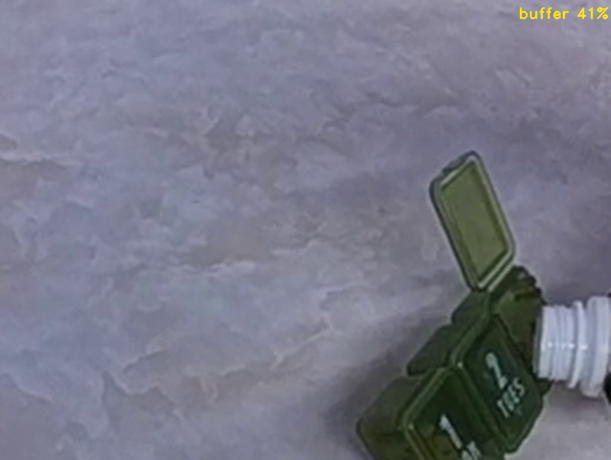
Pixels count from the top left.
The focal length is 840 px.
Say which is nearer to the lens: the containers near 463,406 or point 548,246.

containers near 463,406

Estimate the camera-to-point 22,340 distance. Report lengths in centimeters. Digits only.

25.2

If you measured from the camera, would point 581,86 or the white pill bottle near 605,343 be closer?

white pill bottle near 605,343

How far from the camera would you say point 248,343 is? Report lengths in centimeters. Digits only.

27.3

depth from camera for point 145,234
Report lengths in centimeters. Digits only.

29.3

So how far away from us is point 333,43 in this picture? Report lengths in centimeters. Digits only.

40.4

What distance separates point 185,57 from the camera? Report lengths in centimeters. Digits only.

37.0

